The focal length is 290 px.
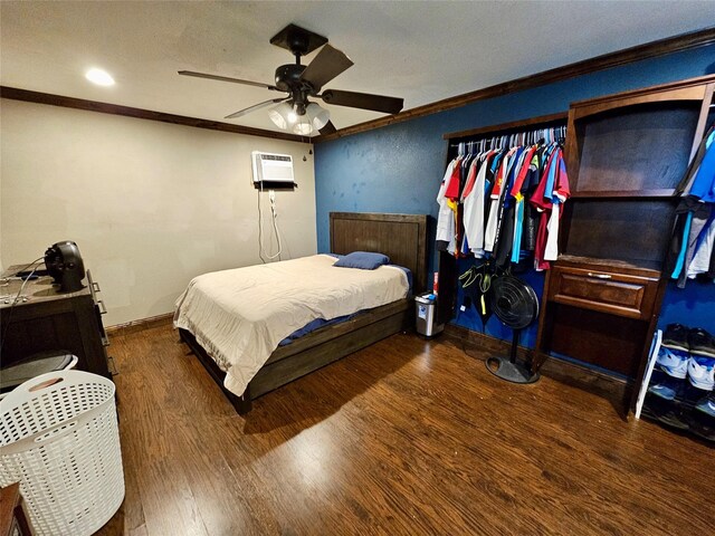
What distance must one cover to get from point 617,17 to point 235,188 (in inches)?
151

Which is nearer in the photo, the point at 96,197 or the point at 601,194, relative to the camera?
the point at 601,194

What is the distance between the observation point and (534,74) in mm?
2340

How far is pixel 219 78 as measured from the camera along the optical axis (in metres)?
1.67

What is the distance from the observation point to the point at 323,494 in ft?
4.91

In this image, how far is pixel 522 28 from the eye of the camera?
1.72 m

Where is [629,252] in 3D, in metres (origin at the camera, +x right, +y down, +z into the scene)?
(2.01, -0.11, 2.16)

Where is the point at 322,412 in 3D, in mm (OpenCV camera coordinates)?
(-250, 1029, 2084)

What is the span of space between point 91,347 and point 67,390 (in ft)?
1.61

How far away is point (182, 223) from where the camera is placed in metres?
3.59

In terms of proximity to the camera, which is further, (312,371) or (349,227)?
(349,227)

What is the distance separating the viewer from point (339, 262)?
362 centimetres

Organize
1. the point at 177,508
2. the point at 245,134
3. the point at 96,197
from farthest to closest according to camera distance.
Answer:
1. the point at 245,134
2. the point at 96,197
3. the point at 177,508

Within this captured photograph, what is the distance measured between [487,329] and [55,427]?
311cm

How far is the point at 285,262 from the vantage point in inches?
148

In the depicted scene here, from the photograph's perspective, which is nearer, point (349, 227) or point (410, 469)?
point (410, 469)

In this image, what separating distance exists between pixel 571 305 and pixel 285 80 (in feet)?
8.53

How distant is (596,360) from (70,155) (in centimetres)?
509

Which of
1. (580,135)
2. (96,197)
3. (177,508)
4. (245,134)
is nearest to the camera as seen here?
(177,508)

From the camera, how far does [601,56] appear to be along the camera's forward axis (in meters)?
2.05

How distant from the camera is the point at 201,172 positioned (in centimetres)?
363

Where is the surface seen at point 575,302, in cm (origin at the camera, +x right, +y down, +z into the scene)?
(159, 25, 213)

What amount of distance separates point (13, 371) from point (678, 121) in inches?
160
